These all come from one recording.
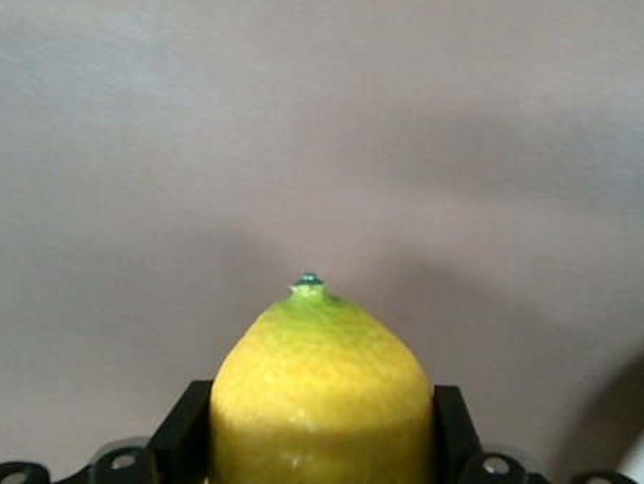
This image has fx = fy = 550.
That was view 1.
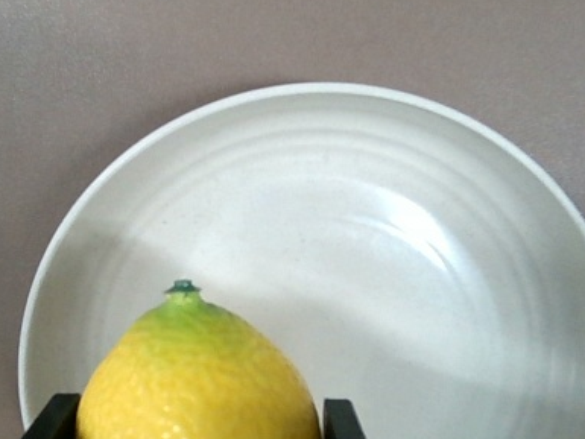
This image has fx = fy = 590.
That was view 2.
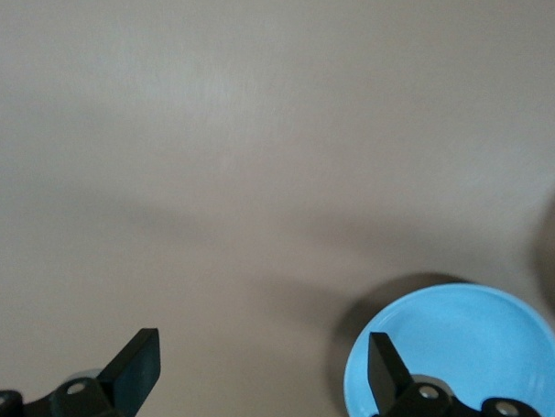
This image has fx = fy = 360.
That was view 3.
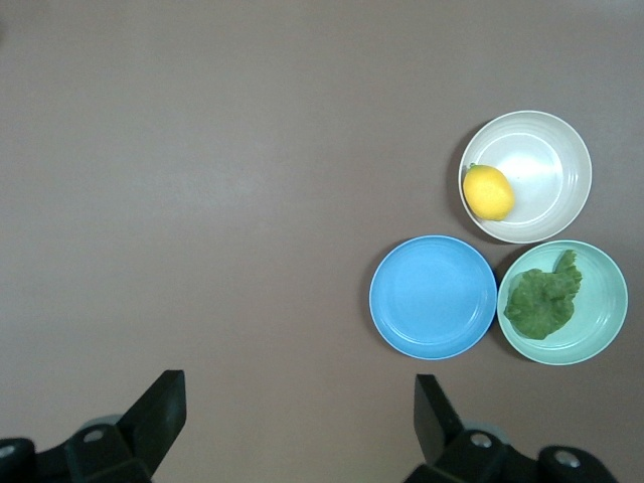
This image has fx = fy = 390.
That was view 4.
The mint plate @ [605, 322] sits 609 millimetres from the camera.
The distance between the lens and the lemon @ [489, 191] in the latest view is 547 millimetres.
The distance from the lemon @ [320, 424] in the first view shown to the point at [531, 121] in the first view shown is 139 millimetres.
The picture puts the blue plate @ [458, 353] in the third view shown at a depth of 335 millimetres.
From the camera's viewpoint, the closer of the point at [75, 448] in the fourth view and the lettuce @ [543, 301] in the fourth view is the point at [75, 448] in the fourth view.
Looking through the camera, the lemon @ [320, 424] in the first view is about 123 millimetres away.
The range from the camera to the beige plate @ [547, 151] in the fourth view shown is 596 millimetres.
